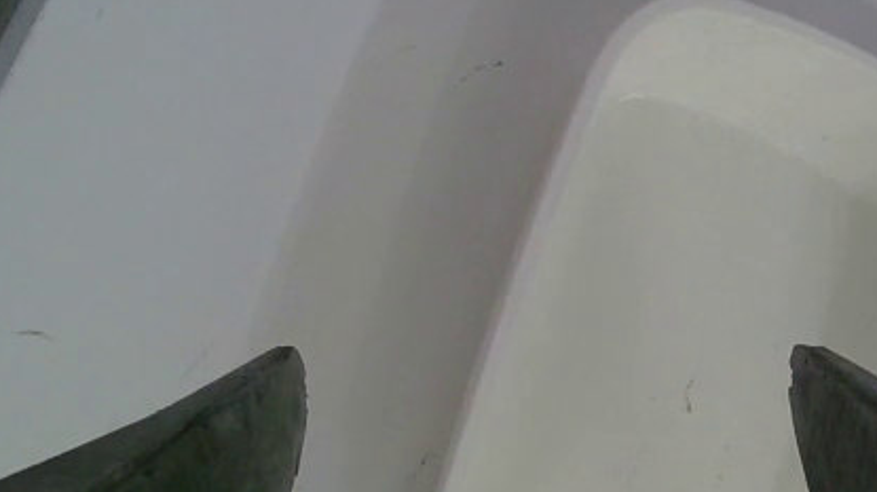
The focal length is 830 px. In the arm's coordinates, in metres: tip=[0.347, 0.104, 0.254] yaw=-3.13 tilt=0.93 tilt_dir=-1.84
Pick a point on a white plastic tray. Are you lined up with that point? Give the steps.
White plastic tray: pixel (759, 193)
Where the gripper would land if it went straight down: (371, 310)
Gap right in the picture ~ 0.207 m
Gap up in the picture ~ 0.059 m
Picture right, in the arm's axes = (cos(yaw), sin(yaw)) = (cos(-3.13), sin(-3.13)) = (-1.000, -0.012)
Picture up, in the arm's axes = (-sin(yaw), cos(yaw)) = (0.012, -1.000)
Move = gap right * picture right + gap up * picture up = 0.207 * (-1.000, -0.012) + 0.059 * (0.012, -1.000) = (-0.206, -0.061) m
Target = tip + move = (0.347, 0.104) + (-0.206, -0.061) = (0.141, 0.043) m
Length of the move = sqrt((-0.206)**2 + (-0.061)**2) = 0.215 m
Lined up (within 0.02 m)? 0.215 >= 0.02, so no
